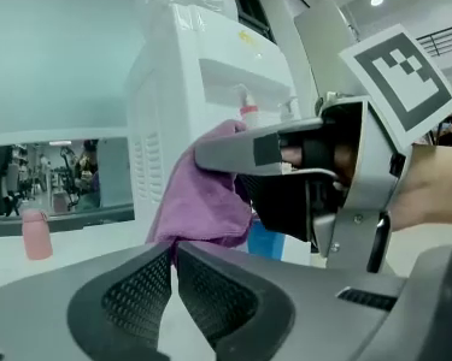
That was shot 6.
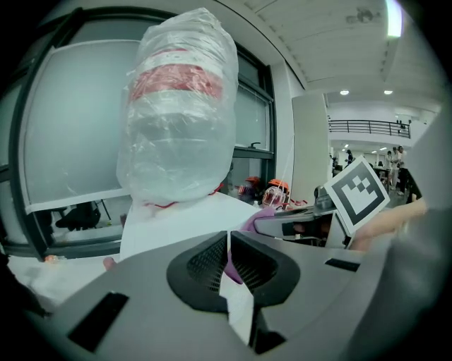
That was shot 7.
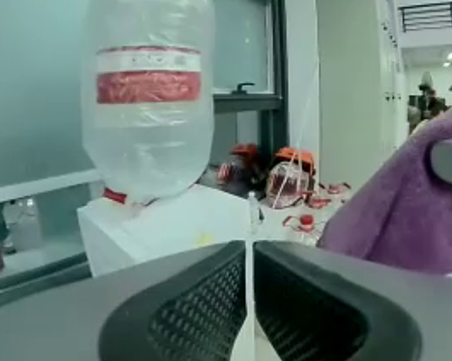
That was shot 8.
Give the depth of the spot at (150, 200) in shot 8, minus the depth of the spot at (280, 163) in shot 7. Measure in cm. -83
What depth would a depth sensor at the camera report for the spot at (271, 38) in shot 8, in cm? 160
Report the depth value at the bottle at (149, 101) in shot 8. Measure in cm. 41
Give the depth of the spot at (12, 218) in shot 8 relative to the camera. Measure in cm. 89
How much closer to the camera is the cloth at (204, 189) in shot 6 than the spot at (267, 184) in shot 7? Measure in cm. 120
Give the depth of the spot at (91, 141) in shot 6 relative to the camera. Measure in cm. 64
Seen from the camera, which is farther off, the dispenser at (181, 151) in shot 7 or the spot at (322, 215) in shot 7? dispenser at (181, 151) in shot 7
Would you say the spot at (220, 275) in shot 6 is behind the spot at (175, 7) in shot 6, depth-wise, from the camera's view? No.
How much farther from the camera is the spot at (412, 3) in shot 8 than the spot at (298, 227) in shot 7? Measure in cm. 507
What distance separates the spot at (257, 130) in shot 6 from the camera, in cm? 12
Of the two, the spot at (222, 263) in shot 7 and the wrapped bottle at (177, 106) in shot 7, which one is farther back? wrapped bottle at (177, 106) in shot 7
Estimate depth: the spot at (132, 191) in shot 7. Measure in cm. 13
